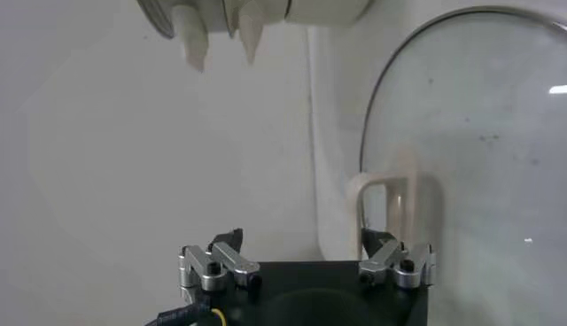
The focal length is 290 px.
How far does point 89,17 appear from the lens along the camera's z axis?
1.777 ft

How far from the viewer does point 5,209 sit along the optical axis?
58.4 cm

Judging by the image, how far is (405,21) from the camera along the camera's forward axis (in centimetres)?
24.2

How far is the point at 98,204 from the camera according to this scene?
0.605m

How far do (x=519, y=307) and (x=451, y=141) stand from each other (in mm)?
108

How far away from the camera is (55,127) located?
569 millimetres

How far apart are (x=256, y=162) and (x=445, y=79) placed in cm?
46.4

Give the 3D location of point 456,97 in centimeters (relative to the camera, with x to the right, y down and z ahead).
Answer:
(11.8, -4.8, 19.7)

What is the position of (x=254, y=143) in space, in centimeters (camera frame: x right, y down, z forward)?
(-6.2, -5.1, 62.6)

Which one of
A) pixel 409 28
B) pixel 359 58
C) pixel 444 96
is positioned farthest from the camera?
pixel 359 58

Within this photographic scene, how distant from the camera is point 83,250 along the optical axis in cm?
61.7

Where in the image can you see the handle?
(390, 205)

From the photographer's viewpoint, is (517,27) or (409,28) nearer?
(517,27)

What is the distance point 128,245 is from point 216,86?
0.391 meters

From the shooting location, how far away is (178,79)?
58.2 cm

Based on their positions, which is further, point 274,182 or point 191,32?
point 274,182

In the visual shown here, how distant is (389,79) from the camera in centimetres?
28.1

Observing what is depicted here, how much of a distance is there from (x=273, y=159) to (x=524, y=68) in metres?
0.510
